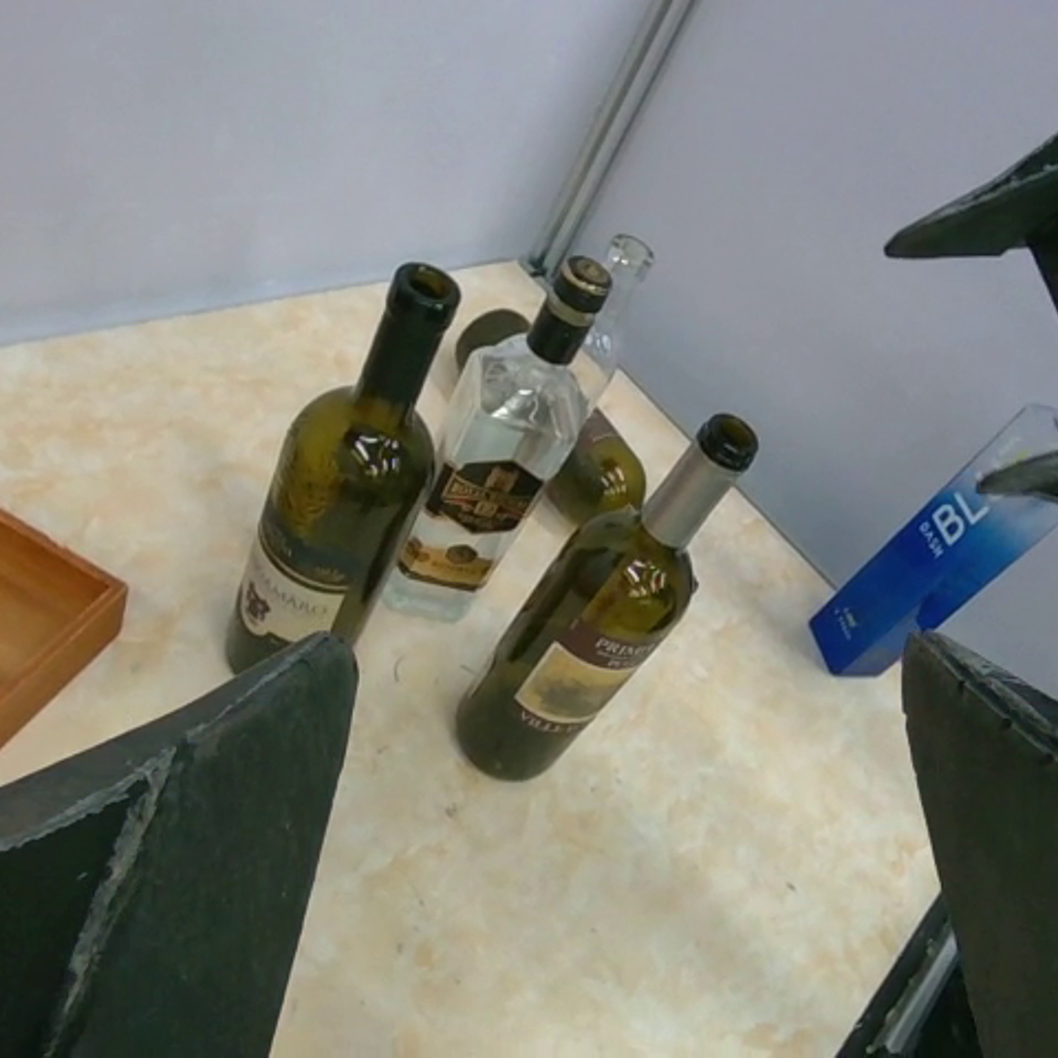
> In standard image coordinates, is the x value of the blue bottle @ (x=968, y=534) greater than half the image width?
yes
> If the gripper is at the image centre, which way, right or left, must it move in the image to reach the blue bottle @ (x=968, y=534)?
right
